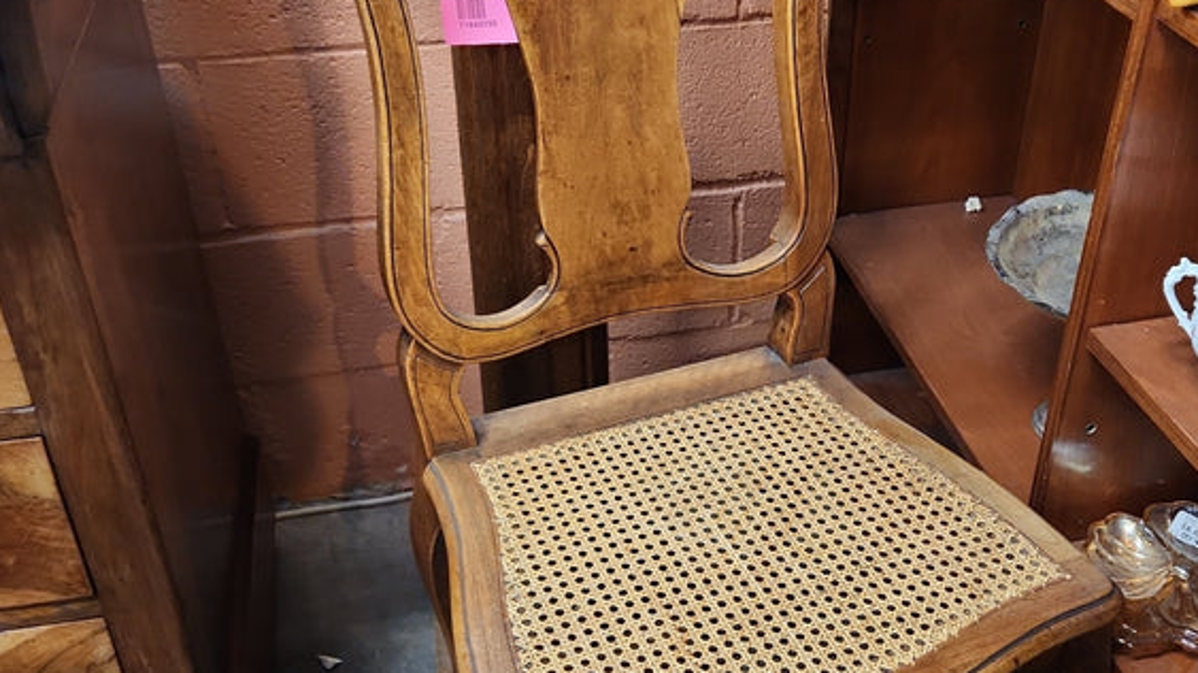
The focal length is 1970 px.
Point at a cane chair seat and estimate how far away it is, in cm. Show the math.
Position in the image: (728, 582)
Endpoints: (460, 614), (1073, 550)
Size in pixels = sqrt((1073 - 460)^2 + (614 - 550)^2) = 616 px
Physical size: about 47.4 cm
Depth = focal length * physical size / size in pixels = 1970 * 47.4 / 616 = 151.6 cm
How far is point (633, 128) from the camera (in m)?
1.610
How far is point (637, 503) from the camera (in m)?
1.591
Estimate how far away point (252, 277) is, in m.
2.039
